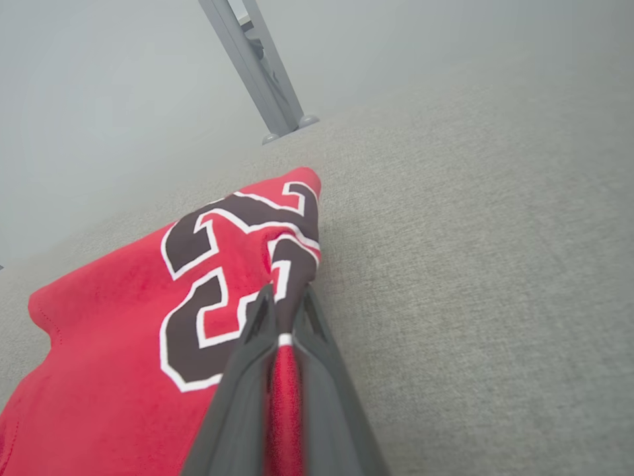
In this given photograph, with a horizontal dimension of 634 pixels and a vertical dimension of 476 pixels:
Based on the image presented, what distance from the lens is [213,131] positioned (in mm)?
600

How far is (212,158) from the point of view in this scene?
0.637 m

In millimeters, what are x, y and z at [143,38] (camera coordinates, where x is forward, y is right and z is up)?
(491, -265, 306)

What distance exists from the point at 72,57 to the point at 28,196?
0.378 metres

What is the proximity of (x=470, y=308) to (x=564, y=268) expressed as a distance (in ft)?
0.122

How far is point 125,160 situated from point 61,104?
0.451 ft

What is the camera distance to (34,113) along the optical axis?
556 mm

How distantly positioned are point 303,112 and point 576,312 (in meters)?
0.545

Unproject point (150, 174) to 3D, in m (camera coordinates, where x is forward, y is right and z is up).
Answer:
(0.657, -0.346, 0.133)

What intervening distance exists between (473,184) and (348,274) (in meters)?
0.079

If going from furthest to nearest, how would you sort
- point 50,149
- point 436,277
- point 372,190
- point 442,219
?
point 50,149
point 372,190
point 442,219
point 436,277

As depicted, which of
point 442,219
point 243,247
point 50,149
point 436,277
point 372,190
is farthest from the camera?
point 50,149

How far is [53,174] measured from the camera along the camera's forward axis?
645 millimetres

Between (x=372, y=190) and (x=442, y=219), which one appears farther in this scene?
(x=372, y=190)

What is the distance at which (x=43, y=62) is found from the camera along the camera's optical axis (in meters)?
0.500

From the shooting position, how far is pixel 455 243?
0.503 ft

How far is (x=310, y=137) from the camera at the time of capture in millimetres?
293

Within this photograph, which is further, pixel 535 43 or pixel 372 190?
pixel 535 43

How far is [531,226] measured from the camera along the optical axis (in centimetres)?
14.7

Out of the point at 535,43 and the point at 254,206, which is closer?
the point at 254,206

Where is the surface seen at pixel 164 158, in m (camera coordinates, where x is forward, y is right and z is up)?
(0.632, -0.302, 0.158)

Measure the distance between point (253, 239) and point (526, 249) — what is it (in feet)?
0.363

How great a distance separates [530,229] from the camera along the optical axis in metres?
0.147
